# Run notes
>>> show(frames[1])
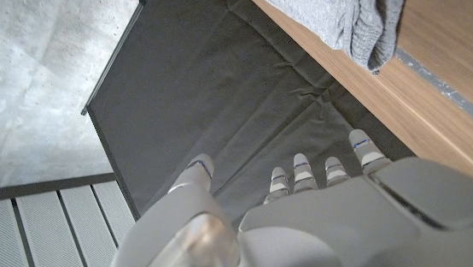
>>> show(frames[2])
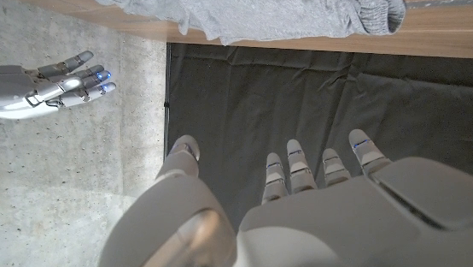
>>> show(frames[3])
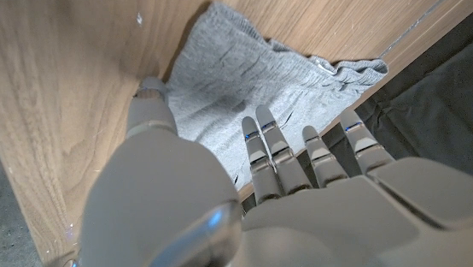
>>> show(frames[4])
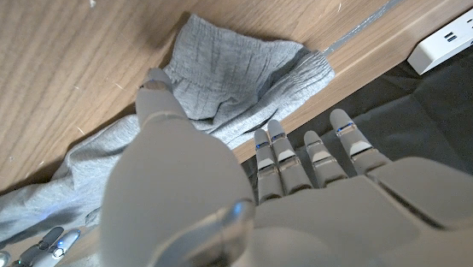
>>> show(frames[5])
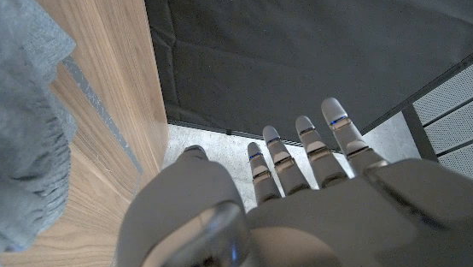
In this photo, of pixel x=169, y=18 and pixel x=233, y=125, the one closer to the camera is pixel x=169, y=18.
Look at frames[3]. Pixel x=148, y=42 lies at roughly 12.5 centimeters from the camera.
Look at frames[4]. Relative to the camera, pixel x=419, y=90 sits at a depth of 41.8 centimeters.
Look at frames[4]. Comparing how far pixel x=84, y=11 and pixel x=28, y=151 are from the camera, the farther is pixel x=28, y=151.
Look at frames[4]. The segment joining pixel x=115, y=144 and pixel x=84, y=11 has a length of 12.5 centimeters.
